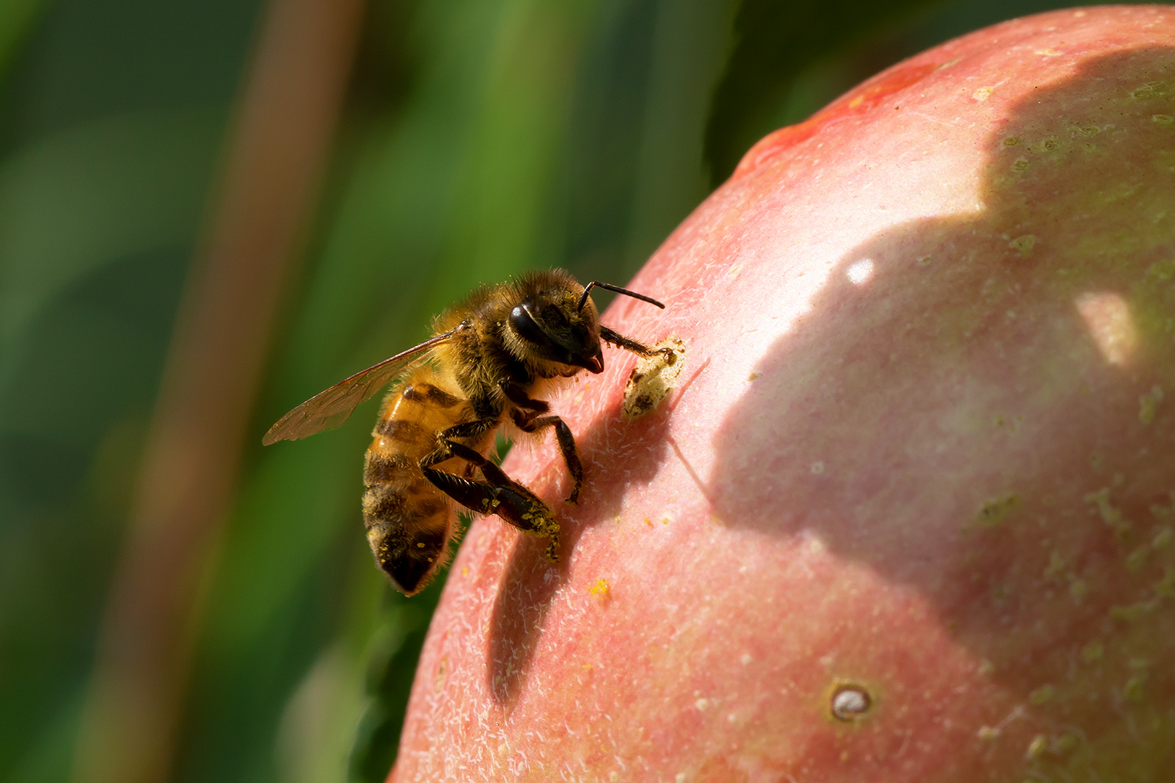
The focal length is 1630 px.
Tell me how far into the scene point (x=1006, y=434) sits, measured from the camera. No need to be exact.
4 cm.
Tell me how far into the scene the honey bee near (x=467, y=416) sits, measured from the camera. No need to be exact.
6 cm.
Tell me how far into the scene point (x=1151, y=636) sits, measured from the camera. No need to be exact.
4 cm.
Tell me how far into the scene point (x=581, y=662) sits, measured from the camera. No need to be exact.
5 cm.
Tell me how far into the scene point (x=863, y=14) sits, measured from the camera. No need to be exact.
6 cm.
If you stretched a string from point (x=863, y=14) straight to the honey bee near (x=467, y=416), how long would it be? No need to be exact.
2 cm.
